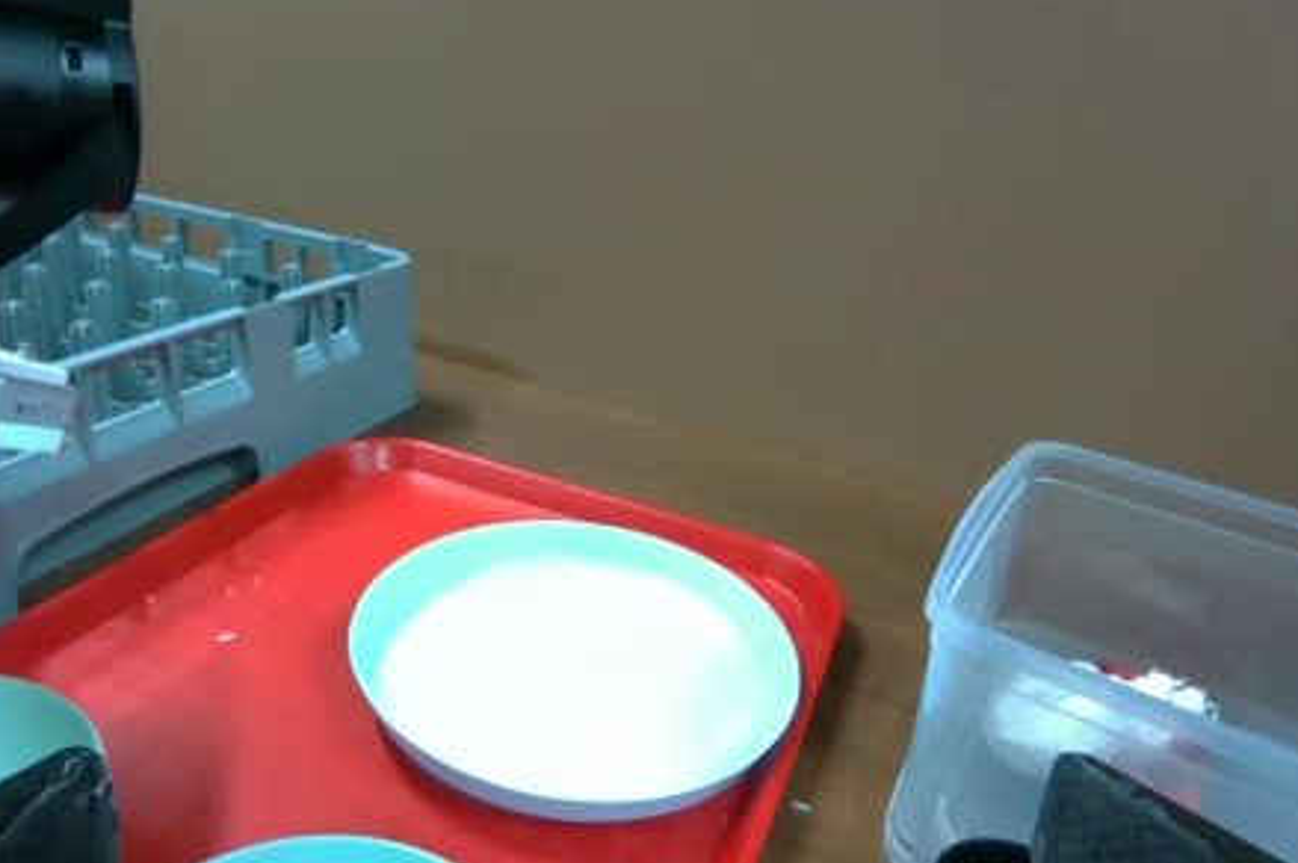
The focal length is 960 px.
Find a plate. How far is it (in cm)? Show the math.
Pixel: (572, 654)
Edge pixels: (353, 670), (799, 670)
Apparent size = 799 - 353 = 446 px
True size ≈ 18.0 cm
Distance from the camera = focal length × true size / apparent size = 960 × 18.0 / 446 = 38.7 cm
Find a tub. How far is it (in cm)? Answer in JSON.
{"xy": [1240, 628], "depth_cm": 39.4}
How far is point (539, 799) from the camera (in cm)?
32.7
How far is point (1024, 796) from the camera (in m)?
0.29
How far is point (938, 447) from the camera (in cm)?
59.6
